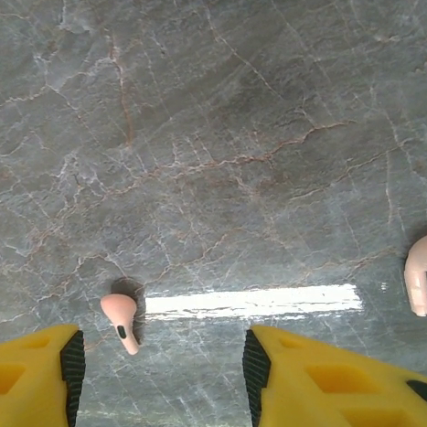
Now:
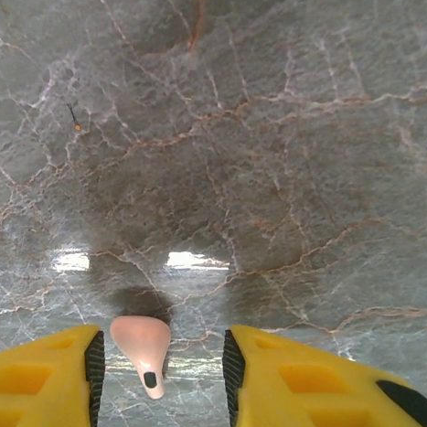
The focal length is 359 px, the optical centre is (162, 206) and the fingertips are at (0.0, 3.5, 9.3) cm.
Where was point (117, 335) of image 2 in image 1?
[106, 310]
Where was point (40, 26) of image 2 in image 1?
[60, 138]
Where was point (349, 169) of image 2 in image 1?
[216, 200]
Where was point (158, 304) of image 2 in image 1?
[129, 288]
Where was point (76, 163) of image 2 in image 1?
[79, 204]
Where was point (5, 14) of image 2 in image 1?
[44, 134]
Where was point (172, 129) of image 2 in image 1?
[124, 184]
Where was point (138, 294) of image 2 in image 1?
[117, 282]
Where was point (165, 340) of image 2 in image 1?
[131, 308]
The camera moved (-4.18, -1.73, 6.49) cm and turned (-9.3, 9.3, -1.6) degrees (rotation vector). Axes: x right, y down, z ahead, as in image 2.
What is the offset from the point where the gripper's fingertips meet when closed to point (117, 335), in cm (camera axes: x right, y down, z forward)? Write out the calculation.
Same point in image 1: (106, 310)
Lens distortion: small
Corrected for the turn = (106, 310) rotated by (9.3, -9.3, 1.6) degrees = (45, 249)
Disparity in y = 249 - 335 = -86 px
Pixels from centre = 249 - 206 = 43 px
Depth = (focal length · move down - pixels from centre · move ahead) / disparity = (359 · (-1.73) - 43 · 6.49) / (-86) = (-621.07 - 279.07) / (-86) = -900.14 / (-86) = 10.5 cm
Right of the camera = (x - centre x) · depth / focal length = (117 - 162) · 10.5 / 359 = -1.3 cm
Down from the camera = (y - centre y) · depth / focal length = (335 - 206) · 10.5 / 359 = 3.8 cm
From the fingertips = (right, down, depth) - fingertips = (-1.3, 3.8, 10.5) - (0.0, 3.5, 9.3) = (-1.3, 0.3, 1.2) cm
Between the fingers? maybe
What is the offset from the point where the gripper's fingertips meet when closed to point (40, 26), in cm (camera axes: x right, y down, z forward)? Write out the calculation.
Same point in image 1: (60, 138)
Lens distortion: small
Corrected for the turn = (60, 138) rotated by (9.3, -9.3, 1.6) degrees = (-10, 64)
Disparity in x = -10 - 40 = -50 px
Pixels from centre = -10 - 162 = -172 px
Depth = (focal length · move right - pixels from centre · move ahead) / disparity = (359 · (-4.18) - (-172) · 6.49) / (-50) = (-1500.62 - (-1116.28)) / (-50) = -384.34 / (-50) = 7.7 cm
Right of the camera = (x - centre x) · depth / focal length = (40 - 162) · 7.7 / 359 = -2.6 cm
Down from the camera = (y - centre y) · depth / focal length = (26 - 206) · 7.7 / 359 = -3.9 cm
From the fingertips = (right, down, depth) - fingertips = (-2.6, -3.9, 7.7) - (0.0, 3.5, 9.3) = (-2.6, -7.4, -1.6) cm
Between the fingers? no
